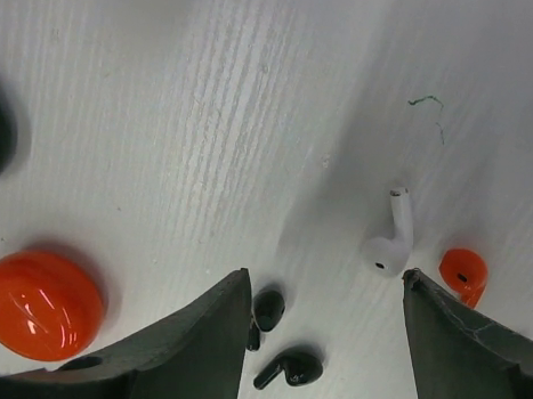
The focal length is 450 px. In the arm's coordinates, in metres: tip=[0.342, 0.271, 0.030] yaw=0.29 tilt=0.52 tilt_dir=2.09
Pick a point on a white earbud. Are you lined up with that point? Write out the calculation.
White earbud: at (386, 254)
Where the gripper would land: (333, 253)
Offset right in the picture ≈ 0.020 m
Offset up in the picture ≈ 0.001 m
Picture right, in the arm's axes = (cos(yaw), sin(yaw)) = (cos(0.29), sin(0.29)) = (0.958, 0.286)
Picture up, in the arm's axes = (-sin(yaw), cos(yaw)) = (-0.286, 0.958)
Move = offset right × picture right + offset up × picture up = 0.020 × (0.958, 0.286) + 0.001 × (-0.286, 0.958) = (0.019, 0.007) m
New position = tip + move = (0.342, 0.271) + (0.019, 0.007) = (0.361, 0.278) m
Length of the move = √(0.019² + 0.007²) = 0.02025 m
Lined up (within 0.02 m)? 0.02025 ≥ 0.02, so no
